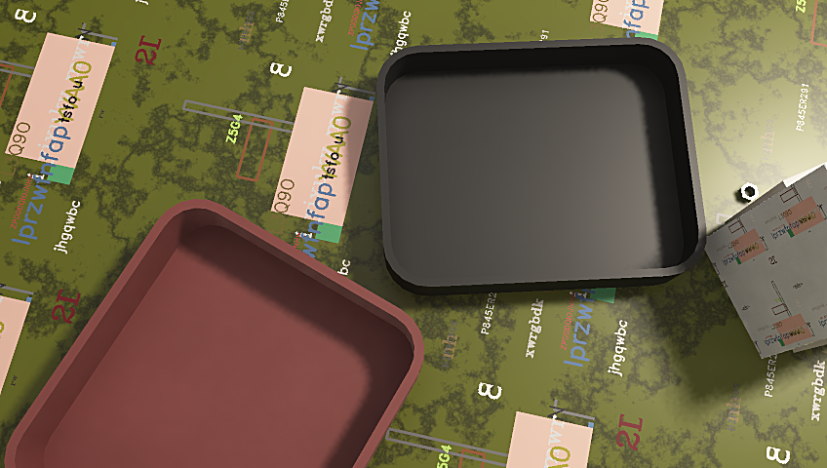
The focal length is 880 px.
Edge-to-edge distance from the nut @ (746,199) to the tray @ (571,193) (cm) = 4.3
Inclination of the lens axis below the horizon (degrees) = 76
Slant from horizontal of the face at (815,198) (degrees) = 79
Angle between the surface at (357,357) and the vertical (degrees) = 90
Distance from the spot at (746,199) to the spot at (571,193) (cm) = 13.8
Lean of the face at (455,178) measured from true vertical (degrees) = 90
